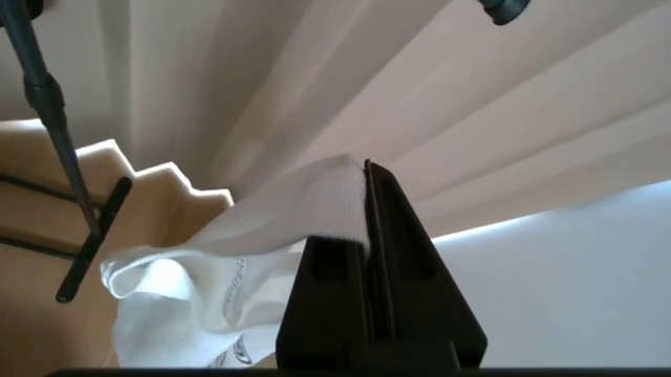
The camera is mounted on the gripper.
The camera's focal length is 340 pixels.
Tell me the distance from the camera to the spot at pixel (127, 142). (Unit: metres) Roughly is fine. Tell me briefly.
=> Maybe 1.00 m.
Tell me the distance from the camera to the spot at pixel (21, 140). (Unit: metres) Roughly is fine. Tell me briefly.
=> Maybe 1.05 m.
Tell me the distance from the camera to the spot at pixel (650, 275). (Unit: metres) Roughly is fine. Tell me briefly.
=> Maybe 0.64 m.
Tell me the distance from the camera to the spot at pixel (505, 302). (Unit: metres) Roughly is fine. Tell me briefly.
=> Maybe 0.87 m.
Tell me the distance from the camera to the spot at pixel (20, 173). (Unit: metres) Roughly is fine. Tell me briefly.
=> Maybe 1.02 m.
Tell me the distance from the camera to the spot at pixel (522, 237). (Unit: metres) Roughly is fine. Tell me briefly.
=> Maybe 0.89 m.
